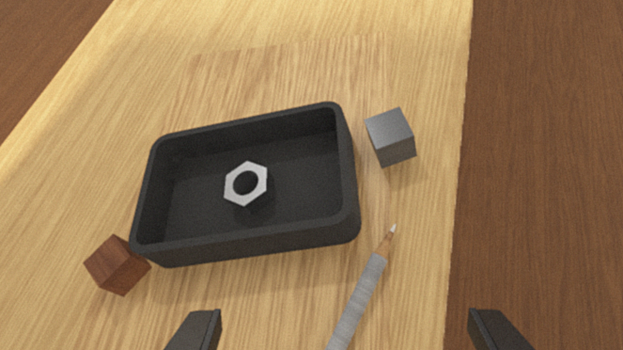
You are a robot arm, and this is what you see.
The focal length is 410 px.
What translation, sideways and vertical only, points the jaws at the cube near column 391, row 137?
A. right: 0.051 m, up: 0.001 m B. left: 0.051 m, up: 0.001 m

A

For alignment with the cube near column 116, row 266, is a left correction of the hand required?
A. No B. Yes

B

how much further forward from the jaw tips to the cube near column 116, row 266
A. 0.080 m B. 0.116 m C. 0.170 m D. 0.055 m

C

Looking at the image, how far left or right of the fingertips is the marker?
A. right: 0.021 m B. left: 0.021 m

A

